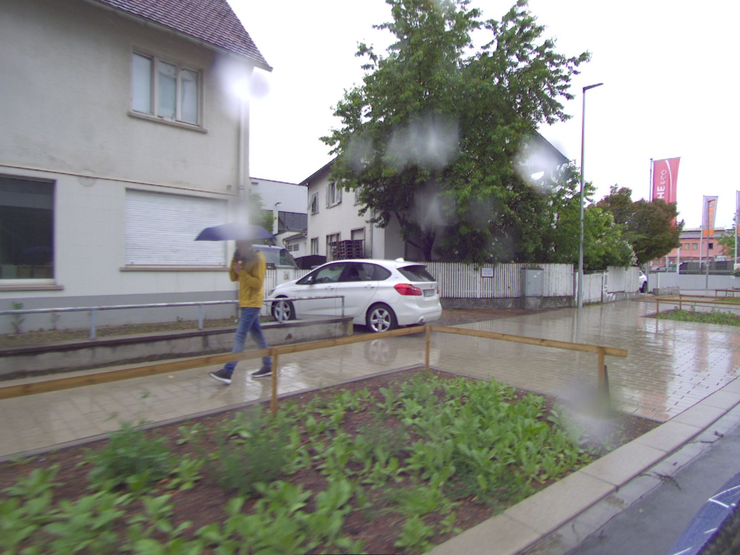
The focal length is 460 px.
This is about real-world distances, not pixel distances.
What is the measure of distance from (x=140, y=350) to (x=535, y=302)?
44.4 feet

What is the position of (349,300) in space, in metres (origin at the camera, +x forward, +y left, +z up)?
(9.88, 0.45, -0.48)

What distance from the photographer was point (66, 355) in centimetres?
559

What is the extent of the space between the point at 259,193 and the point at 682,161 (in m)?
37.7

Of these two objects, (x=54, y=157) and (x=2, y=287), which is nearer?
(x=2, y=287)

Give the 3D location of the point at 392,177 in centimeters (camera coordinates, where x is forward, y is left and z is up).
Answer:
(1765, -86, 370)

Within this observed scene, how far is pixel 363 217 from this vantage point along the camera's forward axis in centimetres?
2131

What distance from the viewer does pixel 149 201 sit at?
1018 cm

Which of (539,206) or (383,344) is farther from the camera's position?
(539,206)

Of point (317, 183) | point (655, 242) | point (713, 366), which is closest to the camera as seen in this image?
point (713, 366)

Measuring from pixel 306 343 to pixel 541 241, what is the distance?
38.0 feet

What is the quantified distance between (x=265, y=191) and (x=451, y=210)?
3928cm

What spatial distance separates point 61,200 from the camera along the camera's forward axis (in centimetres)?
888

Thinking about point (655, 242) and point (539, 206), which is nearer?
point (539, 206)

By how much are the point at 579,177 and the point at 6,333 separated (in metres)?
18.2

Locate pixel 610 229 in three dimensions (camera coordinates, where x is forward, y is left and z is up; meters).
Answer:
(22.13, -11.38, 2.21)

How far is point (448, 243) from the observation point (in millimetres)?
15979

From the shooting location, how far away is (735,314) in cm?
1596

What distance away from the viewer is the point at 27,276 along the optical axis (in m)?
8.65

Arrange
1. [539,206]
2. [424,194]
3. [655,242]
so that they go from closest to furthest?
[539,206], [424,194], [655,242]

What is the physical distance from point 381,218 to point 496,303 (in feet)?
17.0

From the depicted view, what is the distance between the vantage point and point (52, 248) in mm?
8915

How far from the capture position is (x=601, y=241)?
18.6 m
